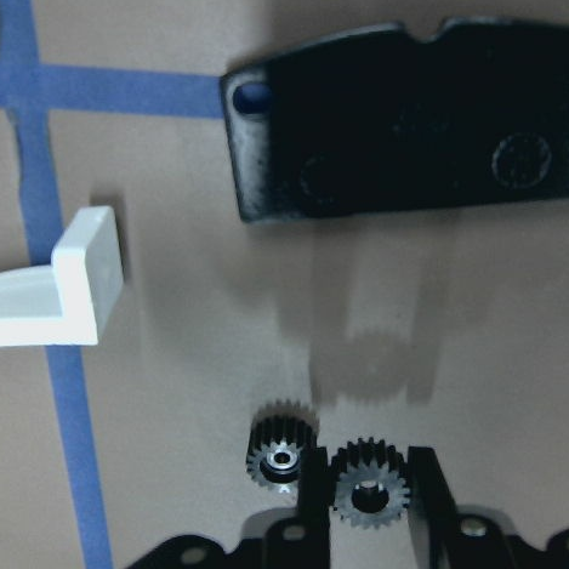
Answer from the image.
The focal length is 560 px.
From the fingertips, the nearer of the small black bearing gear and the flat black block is the small black bearing gear.
